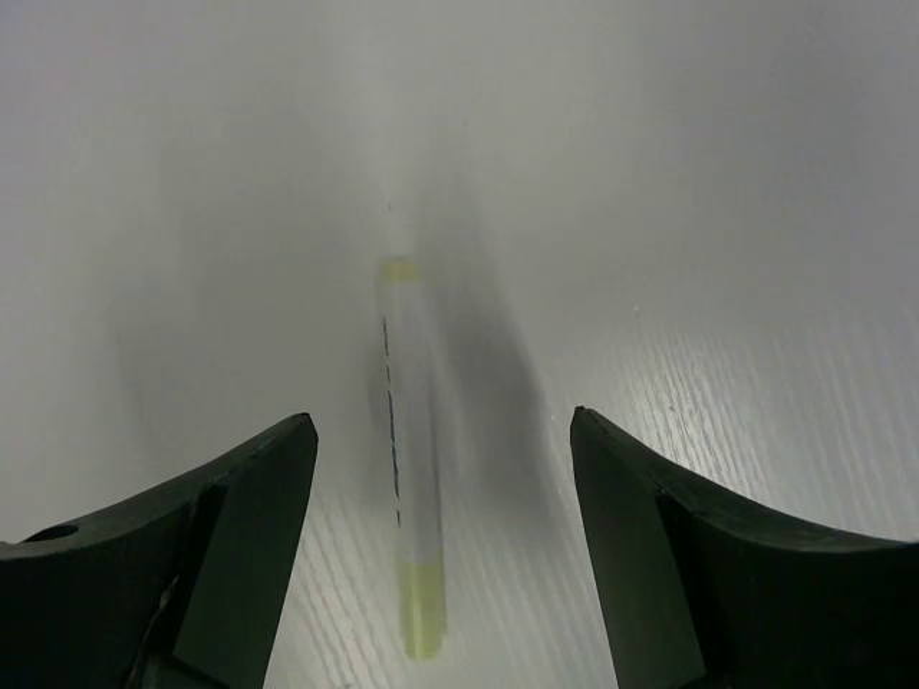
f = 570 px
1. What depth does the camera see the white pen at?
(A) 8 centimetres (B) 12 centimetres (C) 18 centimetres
C
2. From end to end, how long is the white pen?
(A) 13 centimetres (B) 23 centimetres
A
